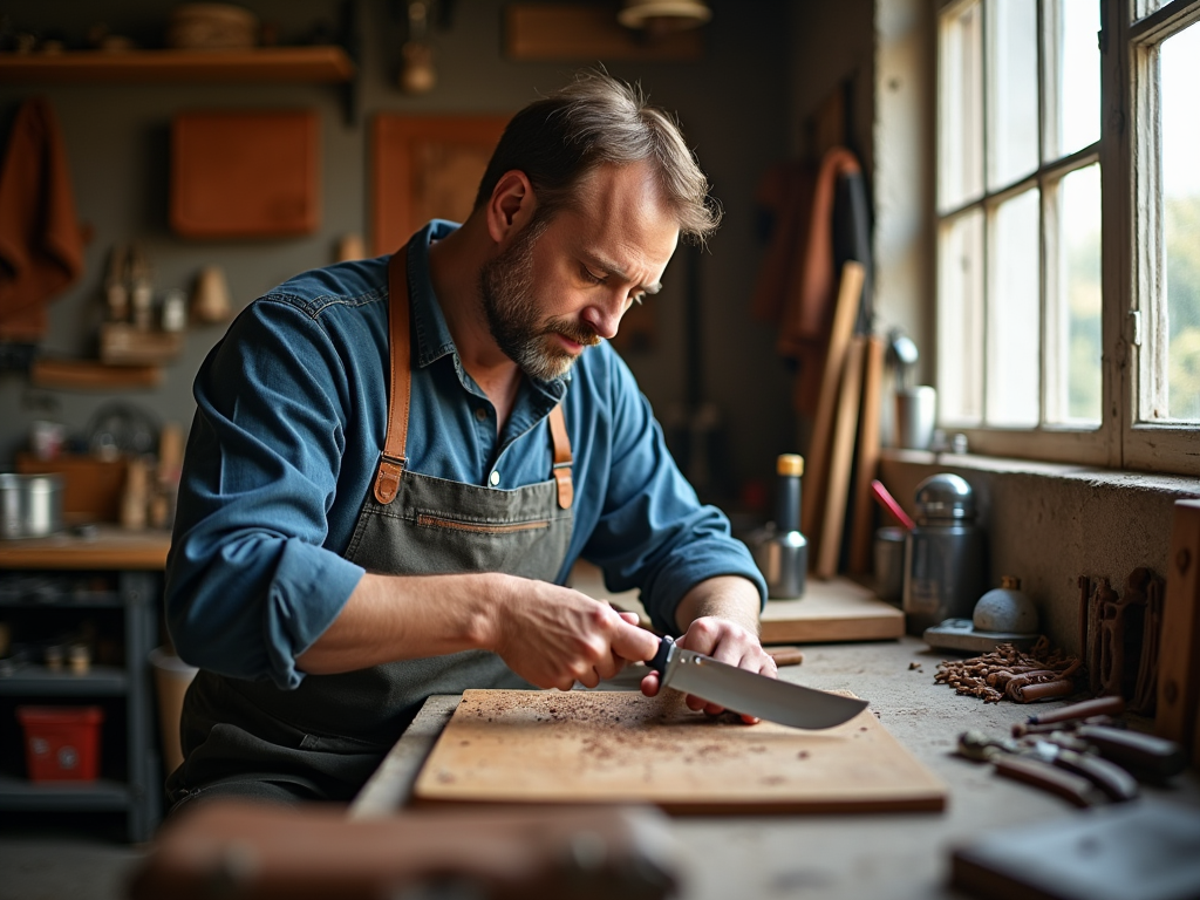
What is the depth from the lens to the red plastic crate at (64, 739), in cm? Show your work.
Opposite edges: (17, 719), (103, 719)
Real size across the line of sight ≈ 27.9 cm
Size in the image = 103 - 17 = 86 px
Focal length ≈ 1050 px
Depth = focal length × real size / size in the image = 1050 × 27.9 / 86 = 340.6 cm
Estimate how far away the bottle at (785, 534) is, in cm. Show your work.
Opposite edges: (780, 455), (787, 599)
Real size across the line of sight ≈ 31.1 cm
Size in the image = √((787 - 780)² + (599 - 455)²) = 144 px
Depth = focal length × real size / size in the image = 1050 × 31.1 / 144 = 226.8 cm
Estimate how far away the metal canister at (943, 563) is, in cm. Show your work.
Opposite edges: (938, 474), (938, 624)
Real size across the line of sight ≈ 28.8 cm
Size in the image = 624 - 474 = 150 px
Depth = focal length × real size / size in the image = 1050 × 28.8 / 150 = 201.6 cm
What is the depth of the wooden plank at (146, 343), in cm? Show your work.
Opposite edges: (99, 339), (182, 345)
Real size across the line of sight ≈ 32.3 cm
Size in the image = √((182 - 99)² + (345 - 339)²) = 83 px
Depth = focal length × real size / size in the image = 1050 × 32.3 / 83 = 408.6 cm
